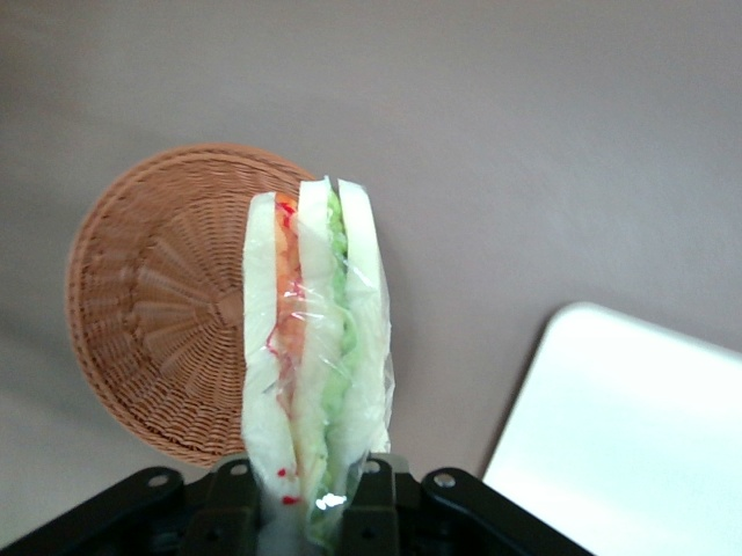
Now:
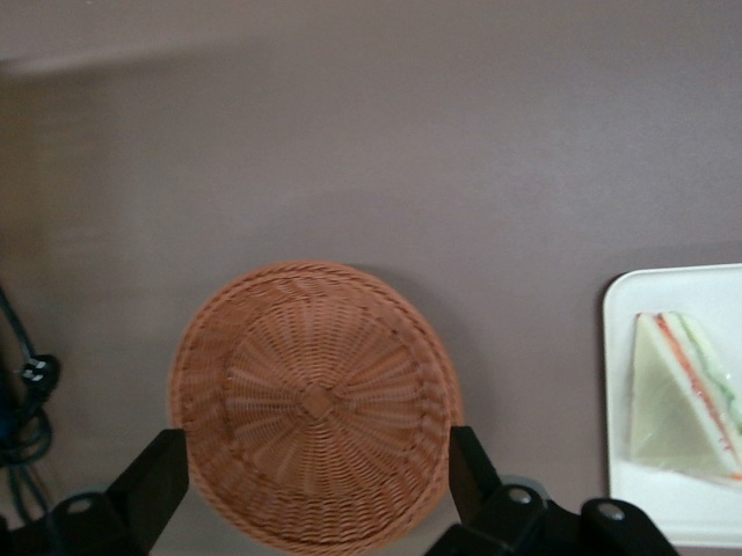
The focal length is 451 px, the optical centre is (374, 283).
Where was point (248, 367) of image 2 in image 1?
[175, 244]
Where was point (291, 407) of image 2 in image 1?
[205, 302]
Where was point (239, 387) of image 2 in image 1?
[158, 260]
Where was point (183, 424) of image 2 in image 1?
[82, 274]
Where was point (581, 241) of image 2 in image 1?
[556, 258]
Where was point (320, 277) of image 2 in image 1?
[288, 181]
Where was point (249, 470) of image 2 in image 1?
[136, 348]
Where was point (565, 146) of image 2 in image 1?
[584, 159]
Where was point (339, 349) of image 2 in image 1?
hidden
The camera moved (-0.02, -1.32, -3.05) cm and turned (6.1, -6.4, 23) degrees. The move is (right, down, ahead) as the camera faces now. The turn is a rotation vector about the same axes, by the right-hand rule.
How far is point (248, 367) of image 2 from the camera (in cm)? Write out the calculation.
Match in image 1: (175, 244)
Lens distortion: small
With the camera's turn undone = (175, 244) rotated by (-6.1, 6.4, -23) degrees = (240, 360)
Parallax in x = 240 - 248 = -8 px, too small to triangulate
Depth ~ 48.4 cm
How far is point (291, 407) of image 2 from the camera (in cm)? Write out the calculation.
Match in image 1: (205, 302)
Lens distortion: small
With the camera's turn undone = (205, 302) rotated by (-6.1, 6.4, -23) degrees = (286, 402)
Parallax in x = 286 - 291 = -5 px, too small to triangulate
Depth ~ 47.9 cm
